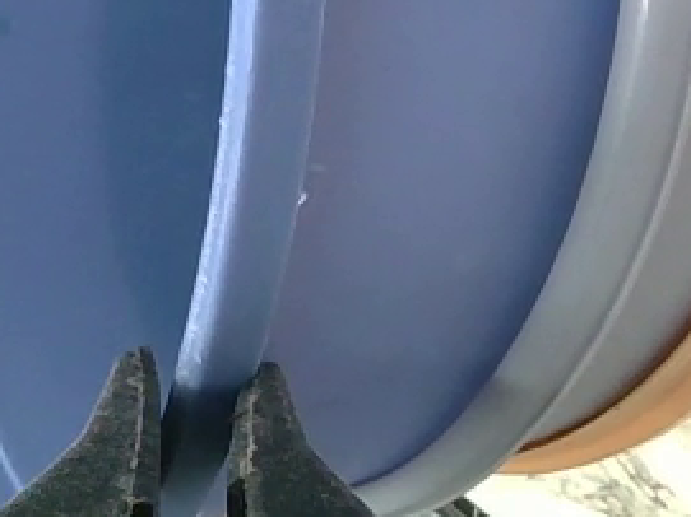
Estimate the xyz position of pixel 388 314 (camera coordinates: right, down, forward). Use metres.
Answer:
(0.006, 0.009, 0.154)

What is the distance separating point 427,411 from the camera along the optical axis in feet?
0.56

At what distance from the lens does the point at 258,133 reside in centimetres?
12.3

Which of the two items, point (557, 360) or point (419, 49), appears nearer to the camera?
point (419, 49)

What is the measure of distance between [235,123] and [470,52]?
0.04 meters

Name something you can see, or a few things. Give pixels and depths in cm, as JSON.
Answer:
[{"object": "grey bucket", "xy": [684, 92], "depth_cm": 16.0}]

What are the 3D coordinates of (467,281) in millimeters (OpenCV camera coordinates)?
(19, 4, 162)

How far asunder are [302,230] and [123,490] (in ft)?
0.18

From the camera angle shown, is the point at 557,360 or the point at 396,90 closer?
the point at 396,90

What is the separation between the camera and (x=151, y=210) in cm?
30.4

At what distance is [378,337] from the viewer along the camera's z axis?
15.5 centimetres

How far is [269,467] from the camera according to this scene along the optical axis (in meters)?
0.10

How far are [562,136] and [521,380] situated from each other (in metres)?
0.04

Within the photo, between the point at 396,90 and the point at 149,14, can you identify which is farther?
the point at 149,14

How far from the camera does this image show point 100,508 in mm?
88

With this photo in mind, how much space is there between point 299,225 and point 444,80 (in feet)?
0.10

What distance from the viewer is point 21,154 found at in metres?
0.30

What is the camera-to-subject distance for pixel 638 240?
169 mm
